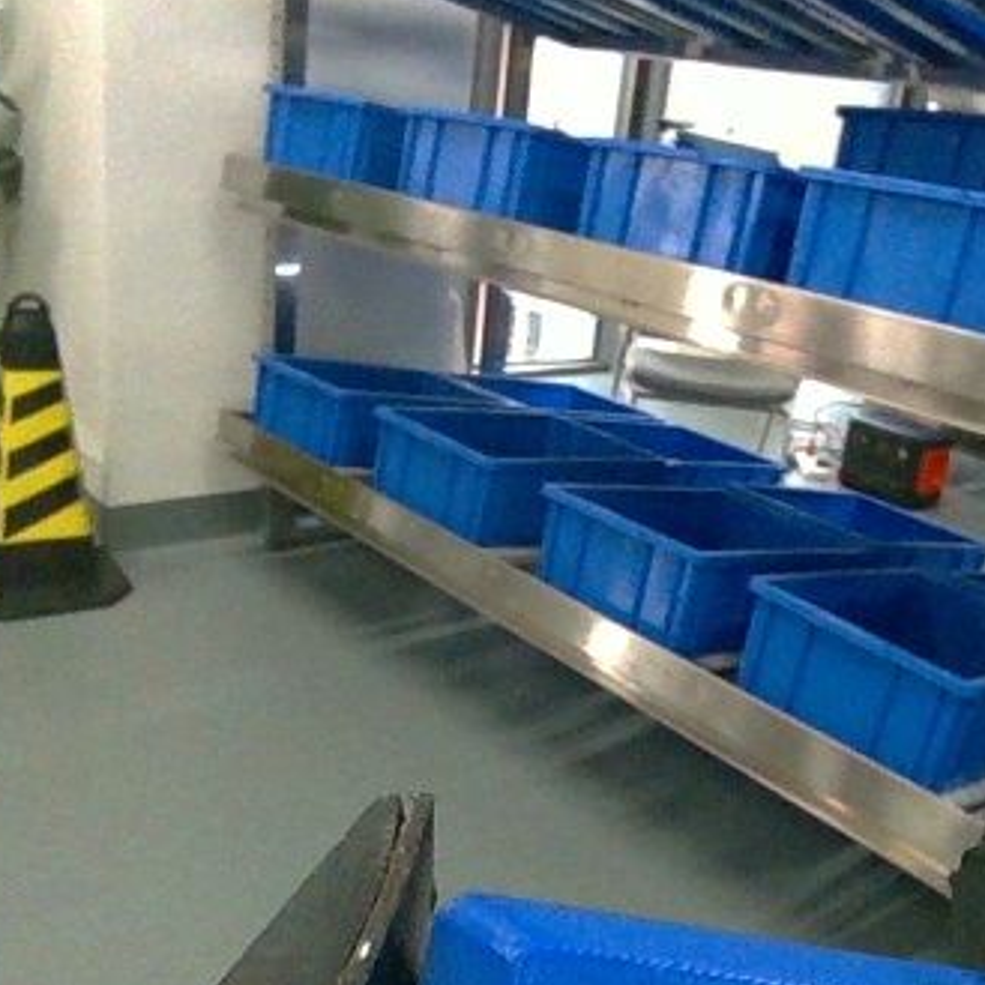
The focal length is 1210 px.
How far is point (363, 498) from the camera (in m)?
2.37
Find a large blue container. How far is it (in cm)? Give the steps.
Position in the image: (480, 163)
Endpoints: (481, 212), (502, 118)
Size in pixels = sqrt((502 - 481)^2 + (212 - 118)^2) = 96 px
Actual size ≈ 15.2 cm
Depth = focal length * actual size / size in pixels = 1210 * 15.2 / 96 = 191.6 cm
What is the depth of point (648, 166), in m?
1.75
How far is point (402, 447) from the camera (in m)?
2.29
